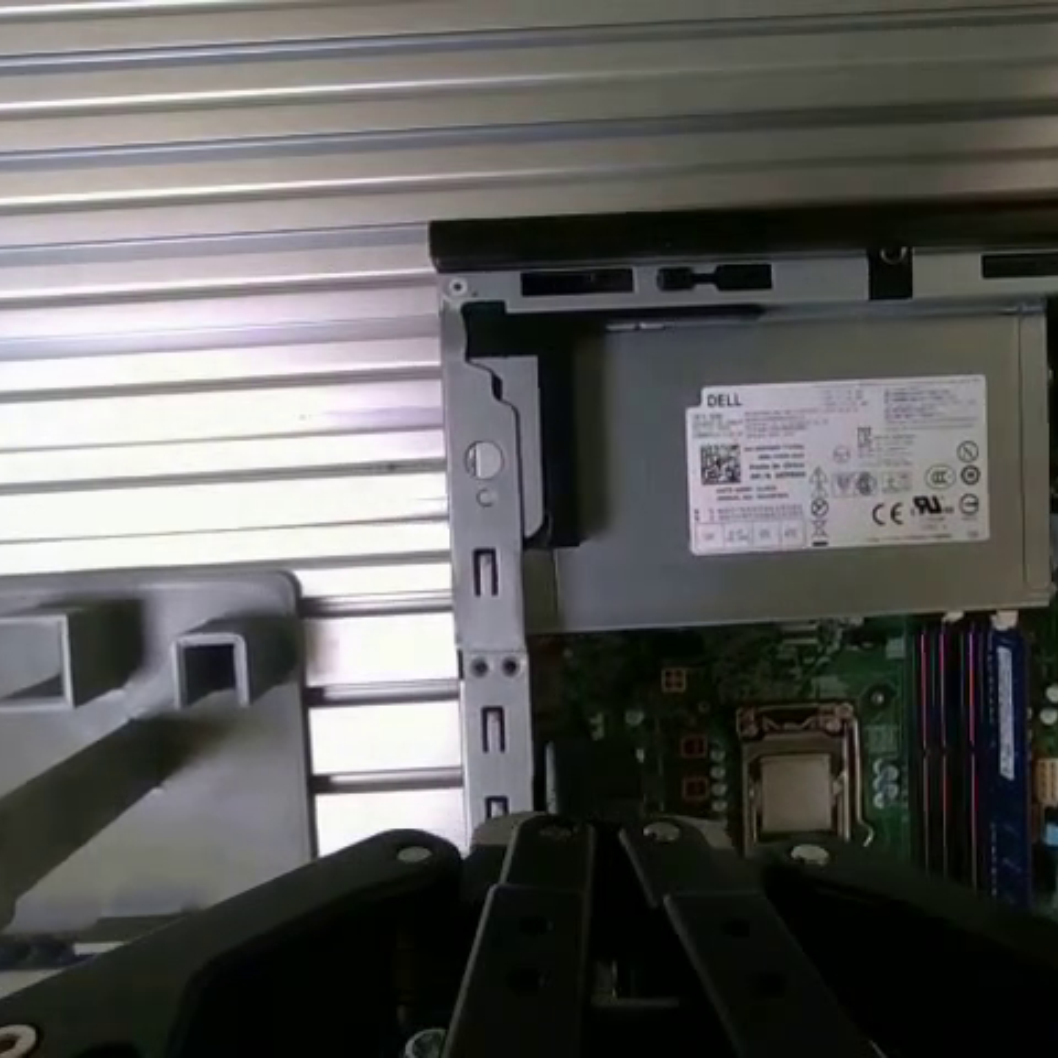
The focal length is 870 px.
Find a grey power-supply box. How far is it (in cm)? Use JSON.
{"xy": [807, 477], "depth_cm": 22.3}
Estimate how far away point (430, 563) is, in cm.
37.9
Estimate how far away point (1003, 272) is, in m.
0.211
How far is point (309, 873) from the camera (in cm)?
10.6
